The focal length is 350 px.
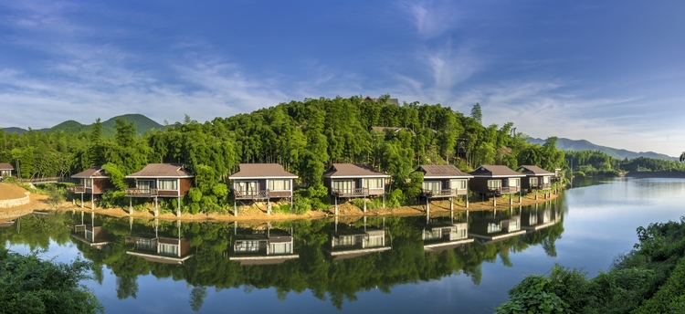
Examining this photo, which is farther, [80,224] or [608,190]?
[608,190]

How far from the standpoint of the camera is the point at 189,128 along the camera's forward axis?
39188mm

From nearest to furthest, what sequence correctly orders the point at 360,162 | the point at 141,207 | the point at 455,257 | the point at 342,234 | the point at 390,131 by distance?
the point at 455,257 < the point at 342,234 < the point at 141,207 < the point at 360,162 < the point at 390,131

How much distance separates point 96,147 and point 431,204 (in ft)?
111

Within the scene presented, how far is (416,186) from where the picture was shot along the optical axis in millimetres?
29578

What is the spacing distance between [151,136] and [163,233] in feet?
54.5

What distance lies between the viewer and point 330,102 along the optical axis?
211 ft

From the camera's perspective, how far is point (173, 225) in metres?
24.3

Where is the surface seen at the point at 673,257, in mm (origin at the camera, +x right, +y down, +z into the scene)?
(9215, 2809, 9672)

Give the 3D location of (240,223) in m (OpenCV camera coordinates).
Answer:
(-7.40, 4.81, 25.27)

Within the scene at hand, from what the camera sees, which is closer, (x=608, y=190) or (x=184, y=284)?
(x=184, y=284)

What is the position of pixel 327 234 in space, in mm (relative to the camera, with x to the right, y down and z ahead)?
(-964, 4935, 22219)

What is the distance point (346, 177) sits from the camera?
2836cm

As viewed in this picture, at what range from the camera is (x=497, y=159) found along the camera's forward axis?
4906 cm

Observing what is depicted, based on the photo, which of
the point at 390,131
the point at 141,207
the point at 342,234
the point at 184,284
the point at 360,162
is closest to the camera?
the point at 184,284

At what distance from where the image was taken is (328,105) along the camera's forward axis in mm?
61375

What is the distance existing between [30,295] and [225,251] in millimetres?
11862

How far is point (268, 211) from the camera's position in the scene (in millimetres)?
26875

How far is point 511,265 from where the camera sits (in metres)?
16.2

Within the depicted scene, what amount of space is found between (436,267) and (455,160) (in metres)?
37.1

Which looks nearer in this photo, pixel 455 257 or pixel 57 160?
pixel 455 257

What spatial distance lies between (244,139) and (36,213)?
60.4 ft

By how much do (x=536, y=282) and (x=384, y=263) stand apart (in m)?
9.18
